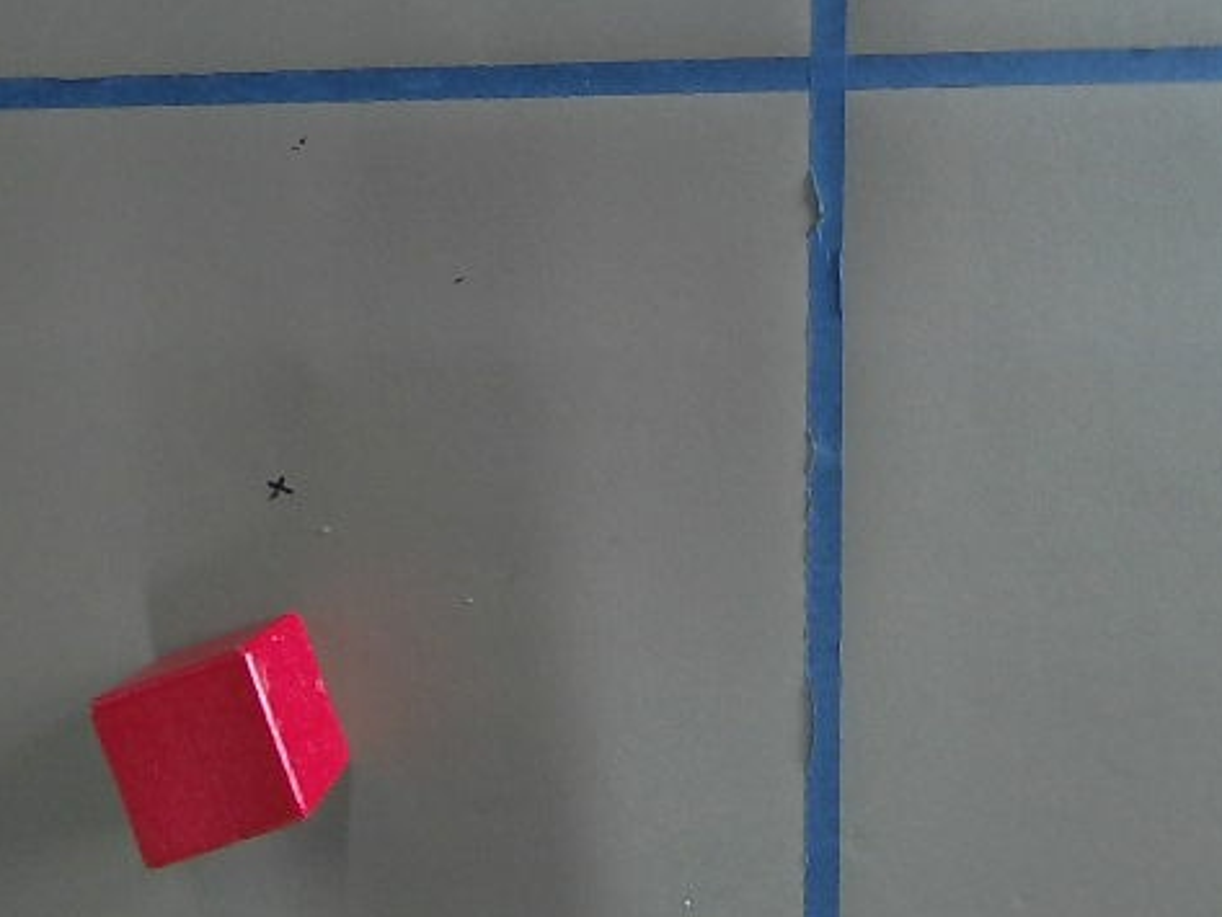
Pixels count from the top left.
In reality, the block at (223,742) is 6 centimetres wide.
